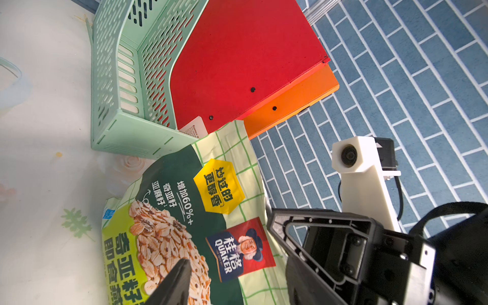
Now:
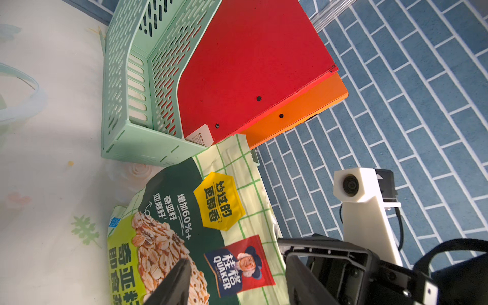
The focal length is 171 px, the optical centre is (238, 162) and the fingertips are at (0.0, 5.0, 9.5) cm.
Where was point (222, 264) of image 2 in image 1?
[223, 247]
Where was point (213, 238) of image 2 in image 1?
[216, 221]
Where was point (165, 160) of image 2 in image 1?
[158, 152]
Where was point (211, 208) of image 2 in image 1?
[212, 193]
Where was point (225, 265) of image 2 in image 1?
[226, 249]
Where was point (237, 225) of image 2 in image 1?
[238, 209]
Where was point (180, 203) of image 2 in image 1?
[180, 190]
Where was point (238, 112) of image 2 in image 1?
[232, 104]
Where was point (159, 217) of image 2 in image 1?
[158, 205]
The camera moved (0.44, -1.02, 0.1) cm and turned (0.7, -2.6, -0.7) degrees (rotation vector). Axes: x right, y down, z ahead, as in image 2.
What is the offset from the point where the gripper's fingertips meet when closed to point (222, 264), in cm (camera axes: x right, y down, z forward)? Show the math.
In image 1: (223, 247)
Lens distortion: small, but non-square pixels can throw off triangulation
Depth ~ 12.6 cm
Right of the camera ~ -1.2 cm
Down from the camera ~ 7.0 cm
Offset = (right, down, depth) - fingertips = (-1.2, 7.0, 12.6) - (0.0, 5.0, 9.5) = (-1.2, 2.0, 3.1) cm
Between the fingers? no
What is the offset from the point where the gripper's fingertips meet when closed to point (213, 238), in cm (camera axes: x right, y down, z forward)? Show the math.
In image 1: (216, 221)
Lens distortion: small, but non-square pixels can throw off triangulation
Depth ~ 13.2 cm
Right of the camera ~ -1.9 cm
Down from the camera ~ 5.4 cm
Offset = (right, down, depth) - fingertips = (-1.9, 5.4, 13.2) - (0.0, 5.0, 9.5) = (-1.9, 0.4, 3.7) cm
Between the fingers? no
